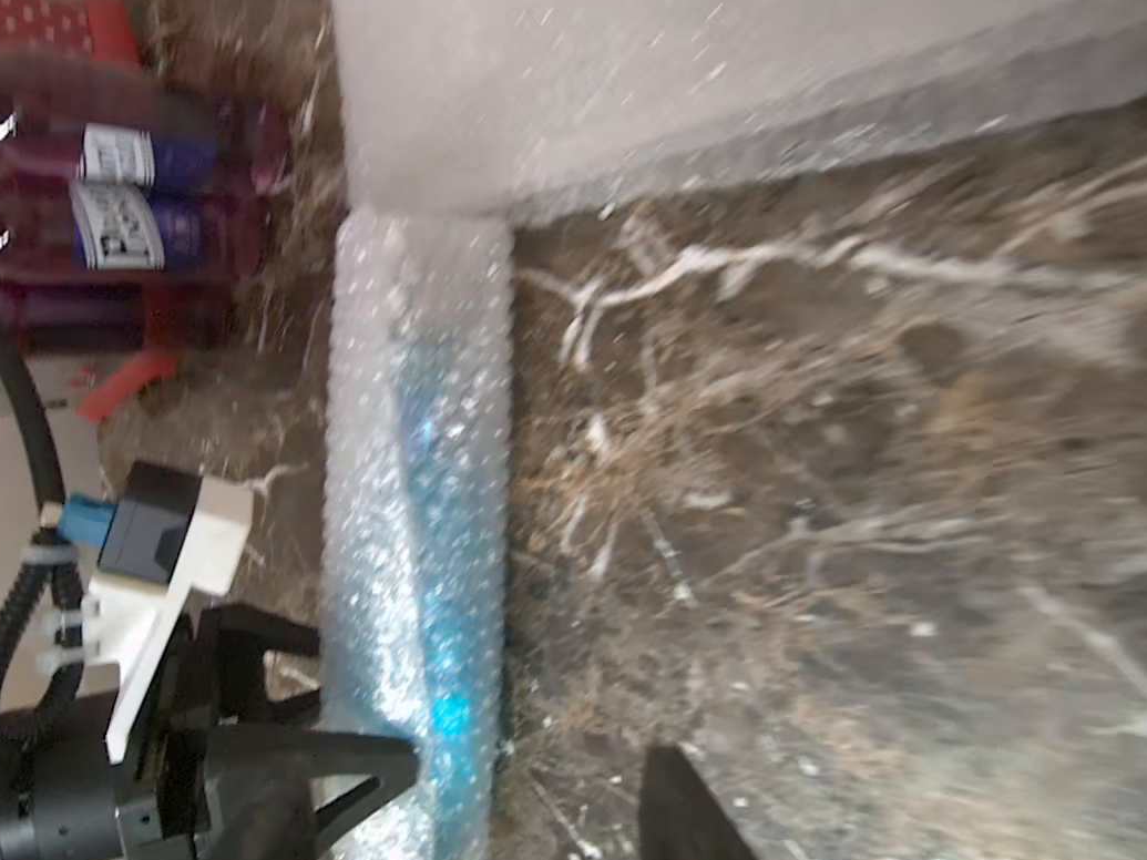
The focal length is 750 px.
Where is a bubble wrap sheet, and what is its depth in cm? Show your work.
Position in the image: (416, 442)
Edge pixels: (325, 568), (503, 573)
Span in the image = √((503 − 325)² + (573 − 568)²) = 178 px
Physical span ≈ 7.2 cm
Depth = focal length × physical span / span in the image = 750 × 7.2 / 178 = 30.3 cm
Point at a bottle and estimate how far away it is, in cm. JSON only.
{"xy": [75, 119], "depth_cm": 35.0}
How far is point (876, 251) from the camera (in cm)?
20.6
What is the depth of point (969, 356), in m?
0.191
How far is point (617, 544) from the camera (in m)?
0.274
